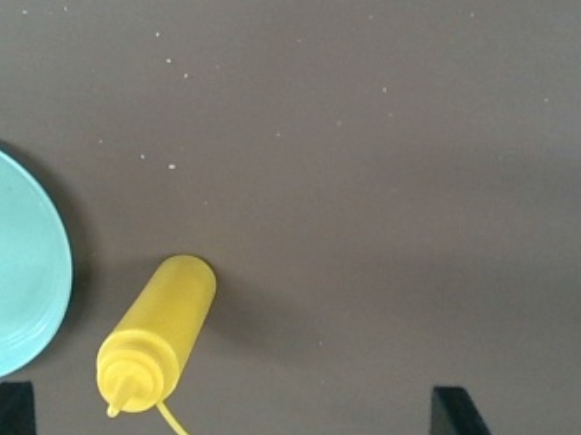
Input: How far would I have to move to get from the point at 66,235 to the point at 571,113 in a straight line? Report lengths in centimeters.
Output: About 38.0 cm, straight-line.
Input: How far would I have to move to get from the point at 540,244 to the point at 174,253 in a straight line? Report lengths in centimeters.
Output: About 27.0 cm, straight-line.
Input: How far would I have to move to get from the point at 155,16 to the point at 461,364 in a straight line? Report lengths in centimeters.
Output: About 34.4 cm, straight-line.
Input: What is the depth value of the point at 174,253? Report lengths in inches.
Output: Depth: 20.2 in.
